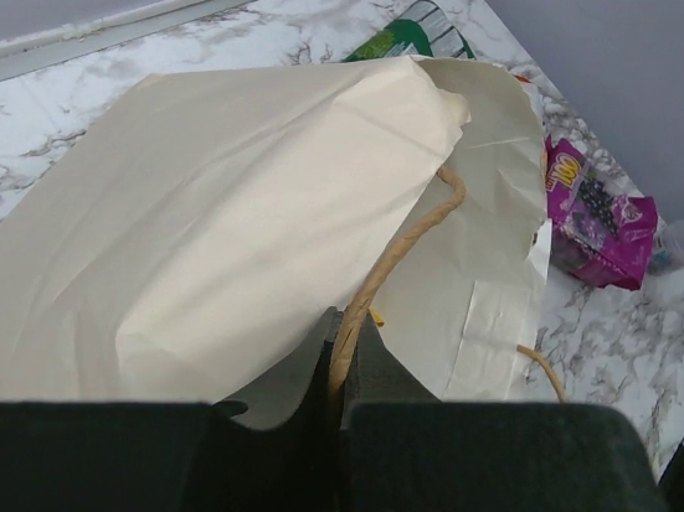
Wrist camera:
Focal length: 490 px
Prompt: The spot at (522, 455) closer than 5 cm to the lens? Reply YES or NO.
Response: YES

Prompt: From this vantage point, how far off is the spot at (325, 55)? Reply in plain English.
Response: About 56.0 cm.

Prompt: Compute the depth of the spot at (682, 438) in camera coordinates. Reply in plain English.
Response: Its depth is about 54.1 cm.

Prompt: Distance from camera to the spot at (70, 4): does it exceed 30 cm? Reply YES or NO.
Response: YES

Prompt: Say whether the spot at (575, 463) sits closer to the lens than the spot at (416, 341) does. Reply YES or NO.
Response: YES

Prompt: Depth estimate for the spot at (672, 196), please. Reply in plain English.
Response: Somewhere near 67.4 cm.

